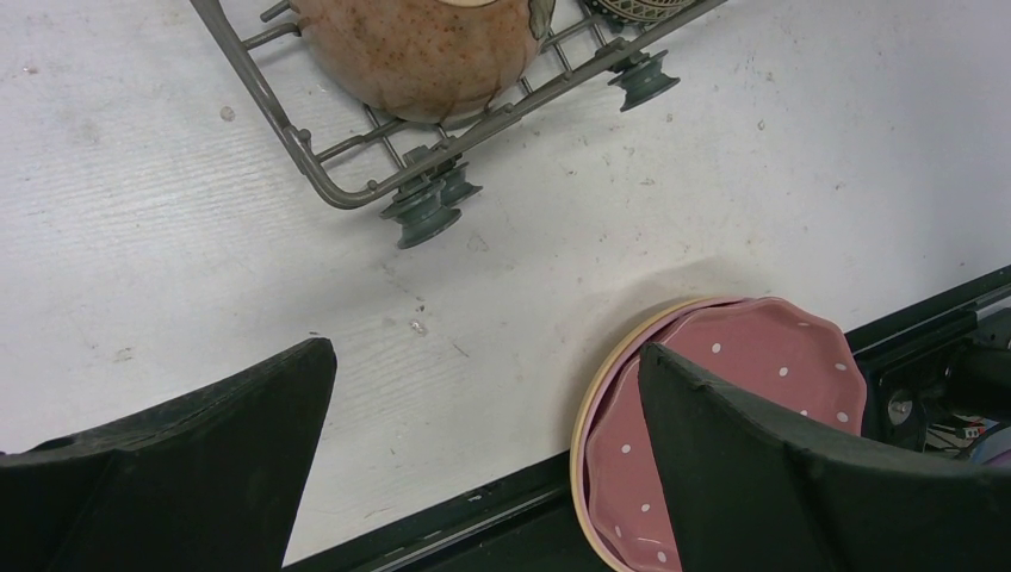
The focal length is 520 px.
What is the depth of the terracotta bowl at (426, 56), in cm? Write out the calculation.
Real size ≈ 9.6 cm
Edges: (318, 61), (531, 61)
Size in the image = 531 - 318 = 213 px
Depth = focal length * real size / size in the image = 520 * 9.6 / 213 = 23.4 cm
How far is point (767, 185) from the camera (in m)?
0.370
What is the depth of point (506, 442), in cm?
32.2
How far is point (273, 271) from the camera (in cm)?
26.6
